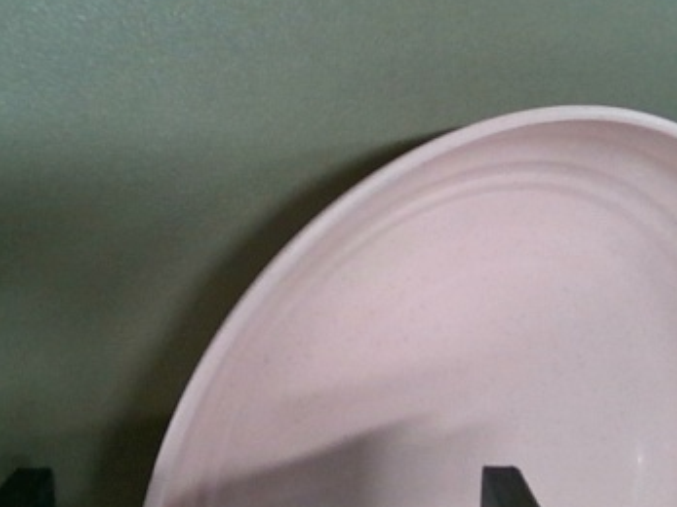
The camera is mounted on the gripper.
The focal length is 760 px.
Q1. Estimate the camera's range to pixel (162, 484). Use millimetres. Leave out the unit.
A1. 139

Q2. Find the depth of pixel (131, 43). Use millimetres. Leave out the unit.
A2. 148

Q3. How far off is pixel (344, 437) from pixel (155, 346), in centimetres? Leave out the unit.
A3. 5.2

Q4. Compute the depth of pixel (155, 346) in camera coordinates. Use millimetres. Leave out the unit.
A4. 161

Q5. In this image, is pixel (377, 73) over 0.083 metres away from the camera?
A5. yep

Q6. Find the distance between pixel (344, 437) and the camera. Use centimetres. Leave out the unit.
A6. 18.3

